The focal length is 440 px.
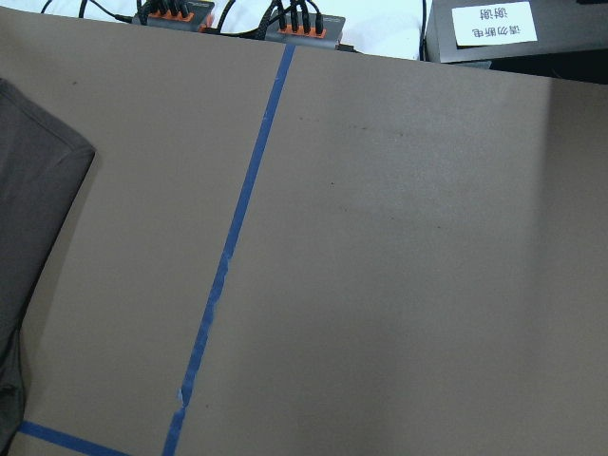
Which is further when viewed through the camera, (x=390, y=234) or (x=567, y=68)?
(x=567, y=68)

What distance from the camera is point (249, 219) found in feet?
1.311

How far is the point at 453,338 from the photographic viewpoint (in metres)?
0.351

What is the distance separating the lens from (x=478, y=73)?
41.2cm

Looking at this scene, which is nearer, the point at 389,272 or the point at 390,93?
the point at 389,272

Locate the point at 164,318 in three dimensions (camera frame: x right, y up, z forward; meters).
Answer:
(-0.123, -0.080, 0.384)

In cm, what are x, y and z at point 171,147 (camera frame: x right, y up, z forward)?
(-13.1, 7.7, 43.0)

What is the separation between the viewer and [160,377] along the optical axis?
370 millimetres

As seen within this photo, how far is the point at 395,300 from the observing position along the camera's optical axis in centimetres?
36.5

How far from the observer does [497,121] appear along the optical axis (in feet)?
1.301

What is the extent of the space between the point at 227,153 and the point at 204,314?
0.153m

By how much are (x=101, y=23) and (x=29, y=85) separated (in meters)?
0.103

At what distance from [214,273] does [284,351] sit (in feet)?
0.303

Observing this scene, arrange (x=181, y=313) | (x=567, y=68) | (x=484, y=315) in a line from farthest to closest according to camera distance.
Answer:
1. (x=567, y=68)
2. (x=181, y=313)
3. (x=484, y=315)

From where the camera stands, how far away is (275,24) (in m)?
0.537

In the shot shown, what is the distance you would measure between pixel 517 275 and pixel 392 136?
16.0cm

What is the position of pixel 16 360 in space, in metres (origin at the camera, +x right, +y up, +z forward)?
(-0.250, -0.116, 0.378)

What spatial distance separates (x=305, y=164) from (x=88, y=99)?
0.243 m

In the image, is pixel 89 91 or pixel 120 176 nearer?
pixel 120 176

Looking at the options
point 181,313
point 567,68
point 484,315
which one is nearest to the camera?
point 484,315

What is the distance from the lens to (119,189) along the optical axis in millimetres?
425

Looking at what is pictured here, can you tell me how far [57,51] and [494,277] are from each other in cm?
50.1

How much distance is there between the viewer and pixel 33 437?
1.209 ft
